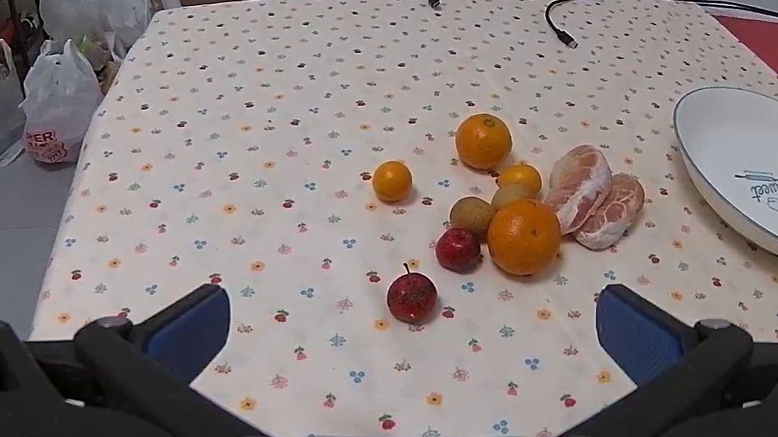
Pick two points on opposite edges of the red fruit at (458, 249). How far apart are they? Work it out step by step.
Real span ≈ 2.6 cm
Edges: (442, 266), (474, 234)
Apparent span = √((474 − 442)² + (266 − 234)²) = 45 px
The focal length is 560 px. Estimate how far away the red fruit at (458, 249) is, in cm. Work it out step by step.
Depth = focal length × real span ÷ apparent span = 560 × 2.6 ÷ 45 = 32.4 cm
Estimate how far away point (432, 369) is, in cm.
26.3
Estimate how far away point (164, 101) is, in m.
0.422
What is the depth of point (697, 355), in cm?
8.0
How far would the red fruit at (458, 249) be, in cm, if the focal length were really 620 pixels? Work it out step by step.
Depth = focal length × real span ÷ apparent span = 620 × 2.6 ÷ 45 = 35.8 cm
